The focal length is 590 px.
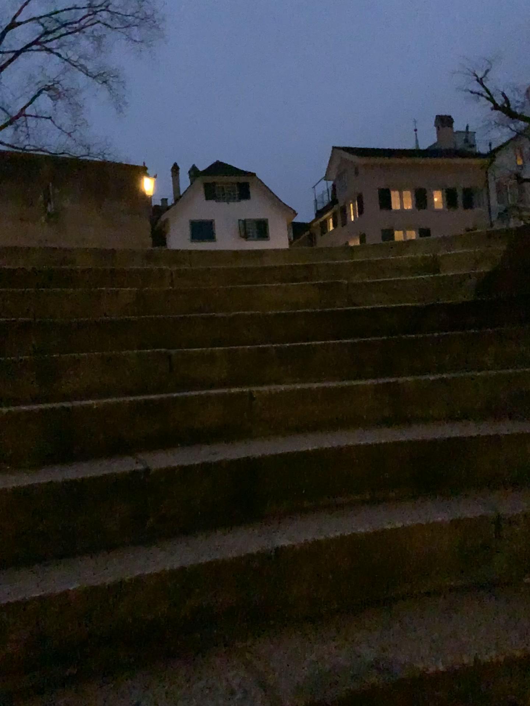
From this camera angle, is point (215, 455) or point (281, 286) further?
point (281, 286)

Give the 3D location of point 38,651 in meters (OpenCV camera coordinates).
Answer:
(-0.45, 0.61, 1.18)

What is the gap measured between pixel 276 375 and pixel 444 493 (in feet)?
2.72

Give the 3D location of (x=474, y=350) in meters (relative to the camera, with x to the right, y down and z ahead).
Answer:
(0.91, 0.02, 2.52)

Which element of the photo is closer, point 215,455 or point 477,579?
point 477,579

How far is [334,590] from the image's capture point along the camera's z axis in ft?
4.64

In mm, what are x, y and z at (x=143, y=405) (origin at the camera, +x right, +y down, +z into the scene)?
(-410, 205, 1999)

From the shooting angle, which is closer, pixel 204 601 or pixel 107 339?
pixel 204 601

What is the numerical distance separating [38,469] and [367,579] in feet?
3.01

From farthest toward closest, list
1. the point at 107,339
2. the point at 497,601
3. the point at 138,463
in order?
the point at 107,339
the point at 138,463
the point at 497,601

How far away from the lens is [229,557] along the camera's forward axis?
1348 millimetres

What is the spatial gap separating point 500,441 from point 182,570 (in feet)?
3.74

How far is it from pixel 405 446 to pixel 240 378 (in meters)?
0.75

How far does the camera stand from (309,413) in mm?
2109

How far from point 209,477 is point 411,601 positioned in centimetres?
61

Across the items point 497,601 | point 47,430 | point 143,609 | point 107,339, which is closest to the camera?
point 143,609

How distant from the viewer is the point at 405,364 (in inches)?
97.0

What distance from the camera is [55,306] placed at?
271 centimetres

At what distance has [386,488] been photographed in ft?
5.91

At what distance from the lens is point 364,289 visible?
324 centimetres

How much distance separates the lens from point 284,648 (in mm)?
1230

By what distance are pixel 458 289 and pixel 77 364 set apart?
6.74ft

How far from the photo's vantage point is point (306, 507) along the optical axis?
1.71 metres
